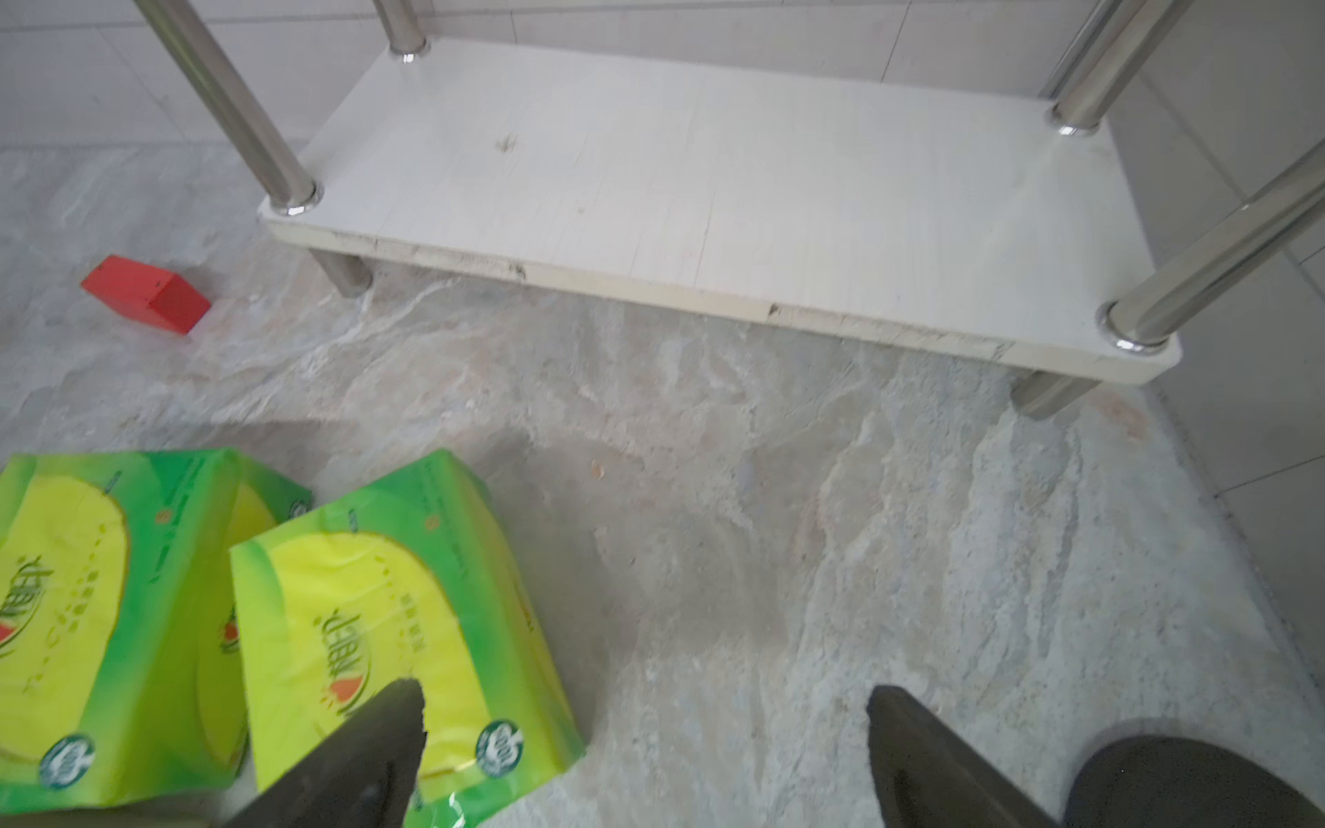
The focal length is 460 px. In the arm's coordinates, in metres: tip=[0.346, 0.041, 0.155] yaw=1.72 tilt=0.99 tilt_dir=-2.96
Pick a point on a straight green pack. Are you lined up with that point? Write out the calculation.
Straight green pack: pixel (121, 682)
Spot straight below the gripper: (655, 717)
Error right in the image: about -0.203 m
Error up in the image: about 0.007 m
Image right, in the arm's axes = (cos(yaw), sin(yaw)) = (cos(1.72), sin(1.72)) = (-0.149, 0.989)
Image up, in the arm's axes = (-sin(yaw), cos(yaw)) = (-0.989, -0.149)
Move = error right * image right + error up * image up = -0.203 * (-0.149, 0.989) + 0.007 * (-0.989, -0.149) = (0.023, -0.202) m
Goal = tip + move = (0.346, 0.041) + (0.023, -0.202) = (0.369, -0.161) m
Distance to move = sqrt(0.023^2 + (-0.202)^2) = 0.203 m
Lined up (within 0.02 m)? 0.203 >= 0.02, so no
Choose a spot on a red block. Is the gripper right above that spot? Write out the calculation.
Red block: pixel (140, 291)
Spot straight below the gripper: (655, 717)
Error right in the image: about -0.346 m
Error up in the image: about 0.230 m
Image right, in the arm's axes = (cos(yaw), sin(yaw)) = (cos(1.72), sin(1.72)) = (-0.149, 0.989)
Image up, in the arm's axes = (-sin(yaw), cos(yaw)) = (-0.989, -0.149)
Move = error right * image right + error up * image up = -0.346 * (-0.149, 0.989) + 0.230 * (-0.989, -0.149) = (-0.176, -0.376) m
Goal = tip + move = (0.346, 0.041) + (-0.176, -0.376) = (0.170, -0.335) m
Distance to move = sqrt((-0.176)^2 + (-0.376)^2) = 0.415 m
Lined up (within 0.02 m)? 0.415 >= 0.02, so no
